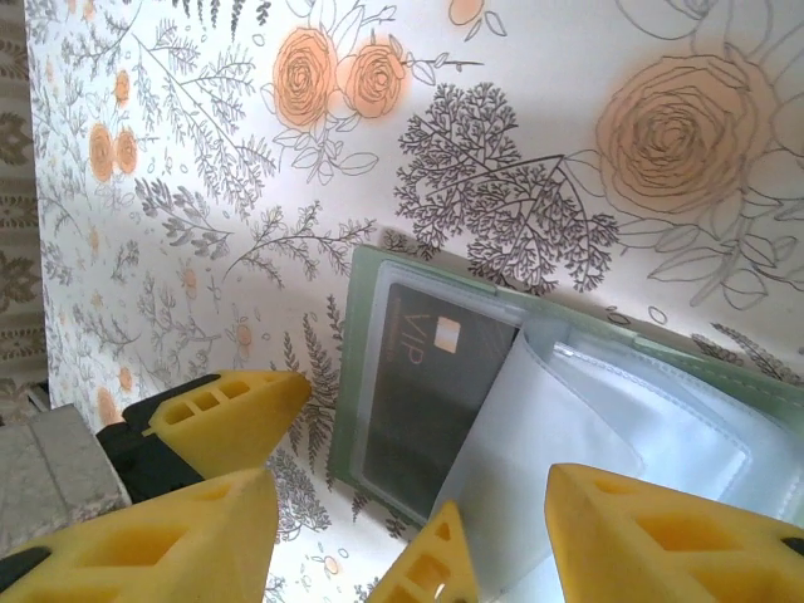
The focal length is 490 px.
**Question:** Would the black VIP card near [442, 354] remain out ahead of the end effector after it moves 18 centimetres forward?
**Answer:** no

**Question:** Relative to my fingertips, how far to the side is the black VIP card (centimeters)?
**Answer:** 1.2 centimetres right

